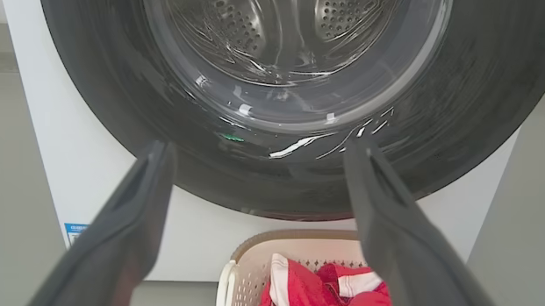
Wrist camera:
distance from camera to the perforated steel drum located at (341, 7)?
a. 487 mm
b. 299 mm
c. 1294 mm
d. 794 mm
a. 487 mm

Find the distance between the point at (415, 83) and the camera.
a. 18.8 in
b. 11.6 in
a. 18.8 in

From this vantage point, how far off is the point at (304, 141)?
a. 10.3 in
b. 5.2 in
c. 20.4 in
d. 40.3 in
c. 20.4 in

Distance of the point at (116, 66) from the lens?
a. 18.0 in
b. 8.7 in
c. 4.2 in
a. 18.0 in

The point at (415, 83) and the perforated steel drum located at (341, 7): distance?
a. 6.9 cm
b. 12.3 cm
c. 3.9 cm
b. 12.3 cm

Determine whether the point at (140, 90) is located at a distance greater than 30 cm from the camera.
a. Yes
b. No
a. Yes

